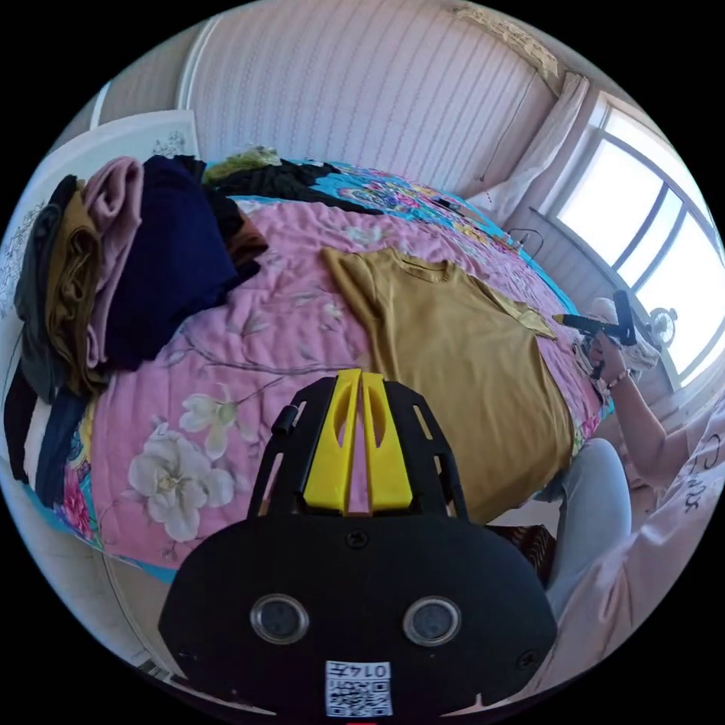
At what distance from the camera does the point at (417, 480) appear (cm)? 6 cm
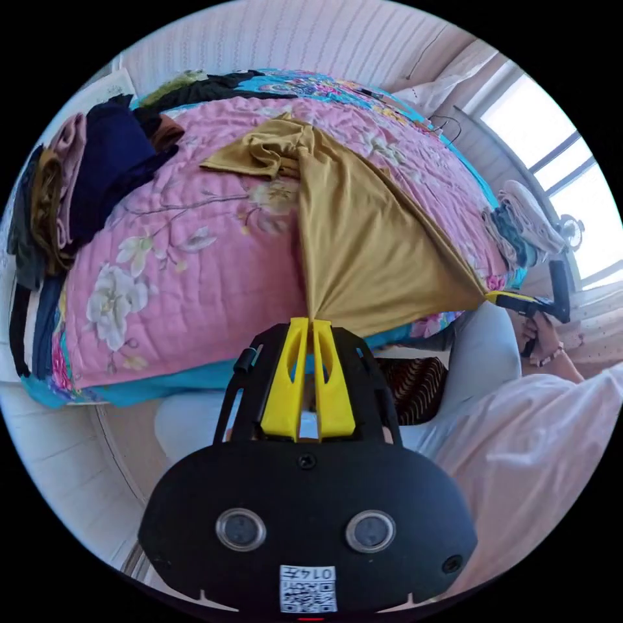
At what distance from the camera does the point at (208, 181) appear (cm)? 24 cm
